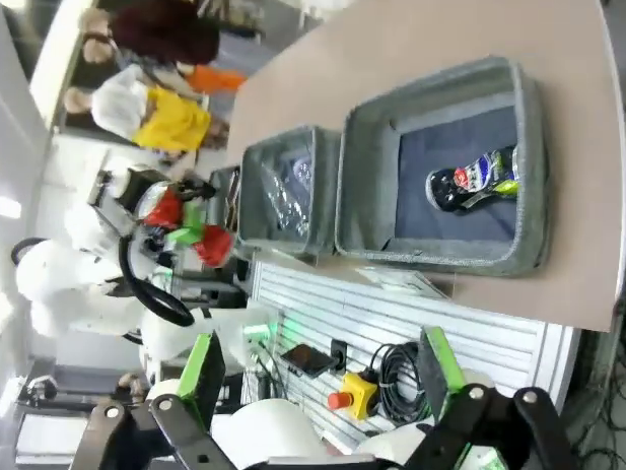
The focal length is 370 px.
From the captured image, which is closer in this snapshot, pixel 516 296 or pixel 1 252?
pixel 516 296

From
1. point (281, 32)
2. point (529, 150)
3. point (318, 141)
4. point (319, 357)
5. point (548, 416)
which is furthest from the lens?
point (281, 32)

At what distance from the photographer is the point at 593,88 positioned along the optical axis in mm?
295

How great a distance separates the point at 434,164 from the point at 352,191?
13.1 centimetres

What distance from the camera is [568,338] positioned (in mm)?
417

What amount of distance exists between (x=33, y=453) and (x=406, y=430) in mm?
4142

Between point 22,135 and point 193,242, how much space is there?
4821mm

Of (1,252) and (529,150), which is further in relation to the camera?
(1,252)

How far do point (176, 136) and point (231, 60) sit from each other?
0.691 m

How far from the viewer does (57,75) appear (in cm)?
449.5

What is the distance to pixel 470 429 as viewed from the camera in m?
0.084

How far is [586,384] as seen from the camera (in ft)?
2.448

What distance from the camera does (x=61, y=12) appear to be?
4279mm

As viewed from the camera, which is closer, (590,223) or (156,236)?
(590,223)

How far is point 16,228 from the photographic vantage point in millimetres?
3670

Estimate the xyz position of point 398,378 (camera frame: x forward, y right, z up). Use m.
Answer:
(0.659, 0.165, -0.276)

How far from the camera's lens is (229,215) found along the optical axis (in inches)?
43.26

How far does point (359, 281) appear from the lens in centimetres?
61.1

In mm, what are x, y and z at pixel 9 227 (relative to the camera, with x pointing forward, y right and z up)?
(3356, -3682, 110)

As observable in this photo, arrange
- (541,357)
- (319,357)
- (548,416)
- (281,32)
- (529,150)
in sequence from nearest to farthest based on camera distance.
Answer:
(548,416)
(529,150)
(541,357)
(319,357)
(281,32)

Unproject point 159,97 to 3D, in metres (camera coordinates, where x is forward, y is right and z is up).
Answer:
(2.418, -1.129, 1.017)

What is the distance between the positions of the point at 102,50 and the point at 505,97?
2.878 meters

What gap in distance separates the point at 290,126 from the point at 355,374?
596mm
